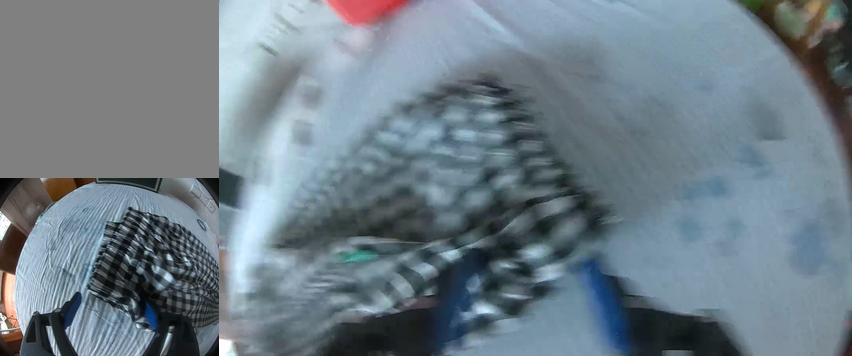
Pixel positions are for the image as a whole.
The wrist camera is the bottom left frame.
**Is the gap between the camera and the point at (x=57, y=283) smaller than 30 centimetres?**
yep

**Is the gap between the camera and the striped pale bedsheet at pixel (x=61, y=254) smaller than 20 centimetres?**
yep

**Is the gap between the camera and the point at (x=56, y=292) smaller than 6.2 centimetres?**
nope

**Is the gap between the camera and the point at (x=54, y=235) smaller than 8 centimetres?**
nope

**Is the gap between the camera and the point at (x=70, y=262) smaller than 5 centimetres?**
nope

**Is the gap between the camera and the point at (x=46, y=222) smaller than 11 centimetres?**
nope

